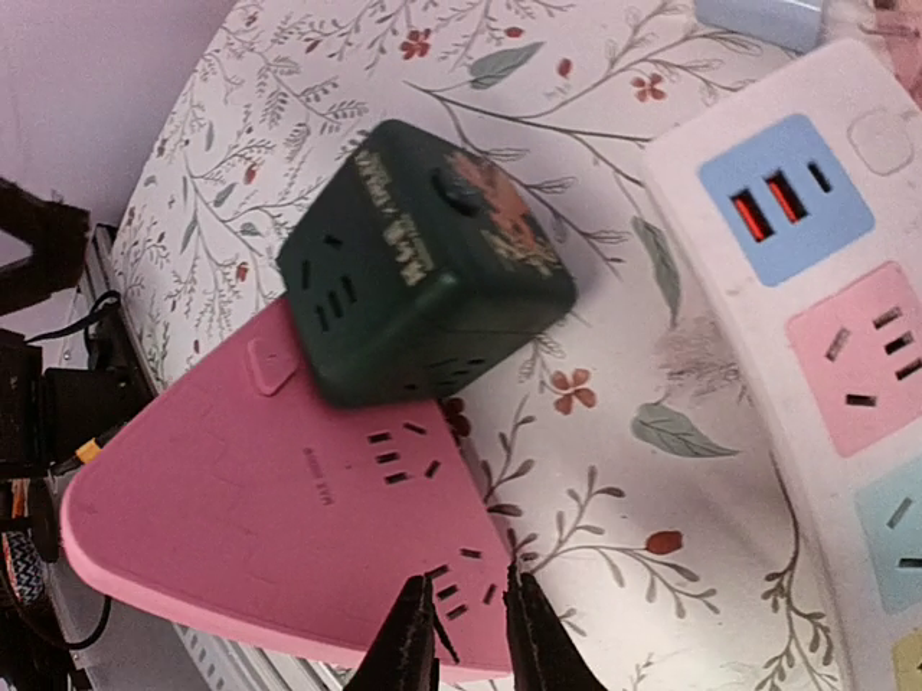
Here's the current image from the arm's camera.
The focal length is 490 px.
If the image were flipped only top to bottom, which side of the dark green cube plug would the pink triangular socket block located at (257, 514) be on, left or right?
left
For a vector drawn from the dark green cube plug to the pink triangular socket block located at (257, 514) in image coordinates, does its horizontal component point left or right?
left
